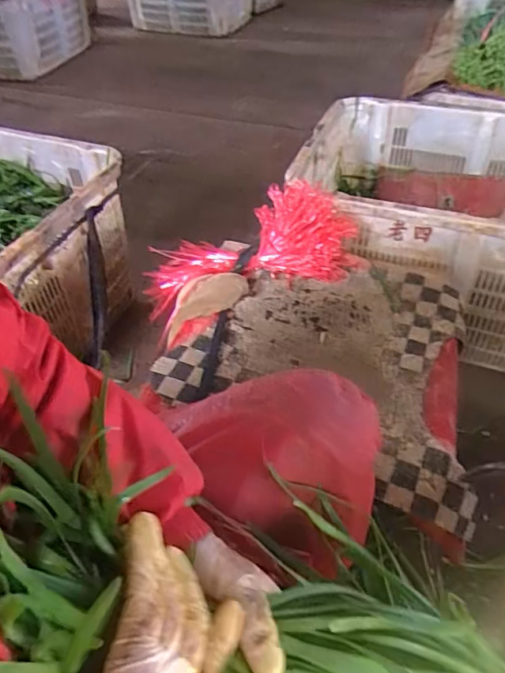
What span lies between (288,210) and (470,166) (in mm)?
585

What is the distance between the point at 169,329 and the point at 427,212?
18.20 inches

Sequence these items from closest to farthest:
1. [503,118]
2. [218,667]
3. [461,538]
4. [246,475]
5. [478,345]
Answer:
[218,667], [246,475], [461,538], [478,345], [503,118]

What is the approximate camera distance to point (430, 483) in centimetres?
60.0

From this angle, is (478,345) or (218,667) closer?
(218,667)

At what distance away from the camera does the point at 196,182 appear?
5.198 feet

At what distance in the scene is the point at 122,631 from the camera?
0.862ft

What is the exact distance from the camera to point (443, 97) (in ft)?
3.885

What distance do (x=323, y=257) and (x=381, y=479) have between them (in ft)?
1.248

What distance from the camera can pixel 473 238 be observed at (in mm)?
850

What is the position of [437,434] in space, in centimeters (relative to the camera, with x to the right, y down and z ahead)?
(22.7, 12.0, 63.9)

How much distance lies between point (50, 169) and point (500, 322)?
96.7cm

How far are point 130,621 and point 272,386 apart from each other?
0.249 meters

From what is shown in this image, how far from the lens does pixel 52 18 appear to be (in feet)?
7.640

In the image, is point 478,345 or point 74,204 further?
point 478,345

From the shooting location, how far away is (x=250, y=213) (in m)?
1.500

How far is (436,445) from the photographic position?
62.6cm

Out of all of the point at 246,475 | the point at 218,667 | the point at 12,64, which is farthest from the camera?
the point at 12,64

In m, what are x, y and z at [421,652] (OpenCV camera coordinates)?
(0.116, 0.215, 0.360)

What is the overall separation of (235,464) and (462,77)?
1123 mm

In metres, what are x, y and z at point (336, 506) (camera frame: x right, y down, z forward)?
(0.075, 0.152, 0.468)

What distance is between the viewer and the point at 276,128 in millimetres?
2008

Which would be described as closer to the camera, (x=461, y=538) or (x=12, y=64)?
(x=461, y=538)
